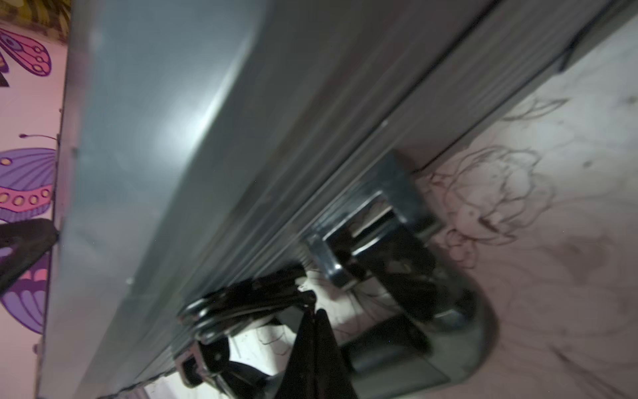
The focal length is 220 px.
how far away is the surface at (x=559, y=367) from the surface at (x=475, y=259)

3.4 cm

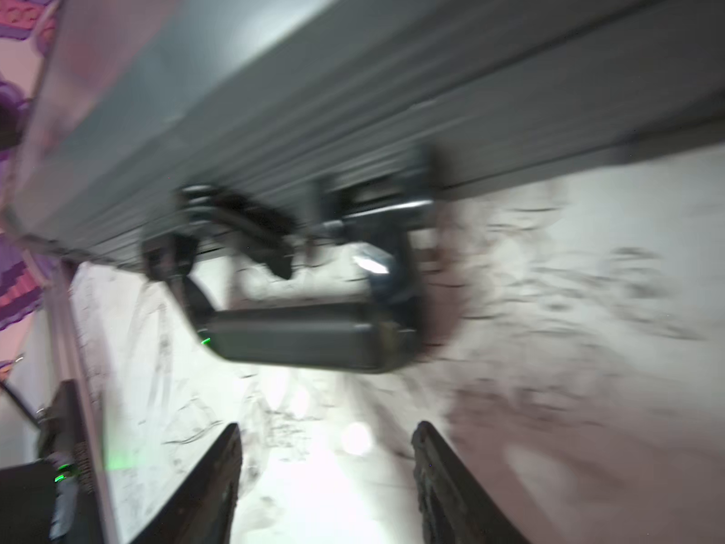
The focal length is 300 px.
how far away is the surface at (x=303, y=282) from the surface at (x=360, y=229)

7.0 cm

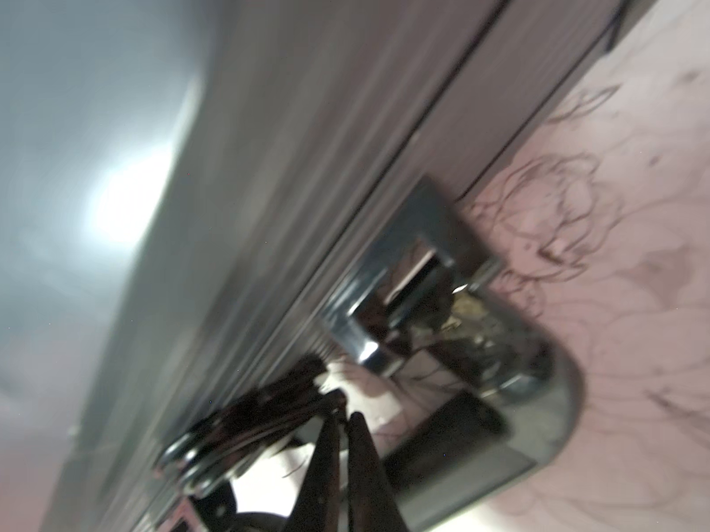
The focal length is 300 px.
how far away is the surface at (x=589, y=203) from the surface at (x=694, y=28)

3.9 cm

